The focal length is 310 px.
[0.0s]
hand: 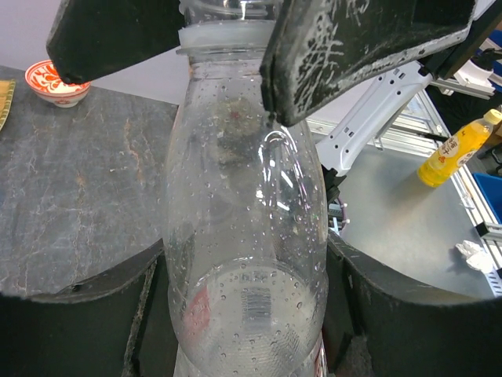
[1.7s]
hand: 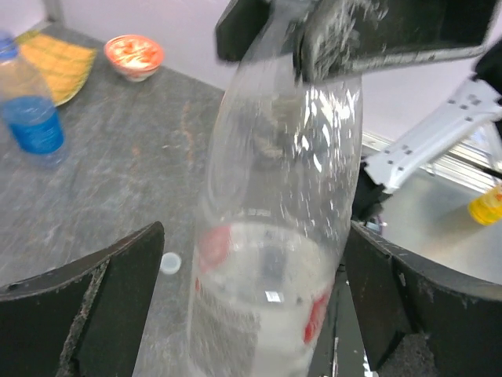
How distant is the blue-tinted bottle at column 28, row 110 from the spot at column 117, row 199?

178 millimeters

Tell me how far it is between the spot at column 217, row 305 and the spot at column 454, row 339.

70 millimeters

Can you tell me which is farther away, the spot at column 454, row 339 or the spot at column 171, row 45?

the spot at column 171, row 45

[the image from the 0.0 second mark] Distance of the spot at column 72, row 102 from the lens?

627 millimeters

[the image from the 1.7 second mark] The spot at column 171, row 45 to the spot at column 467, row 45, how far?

762 millimeters

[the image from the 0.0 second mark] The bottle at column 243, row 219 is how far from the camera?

82 millimeters

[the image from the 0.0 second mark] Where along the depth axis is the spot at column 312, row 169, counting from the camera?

91 millimeters

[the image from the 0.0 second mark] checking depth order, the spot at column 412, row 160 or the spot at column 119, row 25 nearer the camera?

the spot at column 119, row 25

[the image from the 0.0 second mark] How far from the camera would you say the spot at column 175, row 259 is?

90 millimeters

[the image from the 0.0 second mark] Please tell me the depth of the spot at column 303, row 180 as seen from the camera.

87 millimeters

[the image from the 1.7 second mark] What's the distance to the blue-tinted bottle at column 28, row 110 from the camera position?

413 millimeters

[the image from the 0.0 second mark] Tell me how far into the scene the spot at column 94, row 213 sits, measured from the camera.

515 millimeters

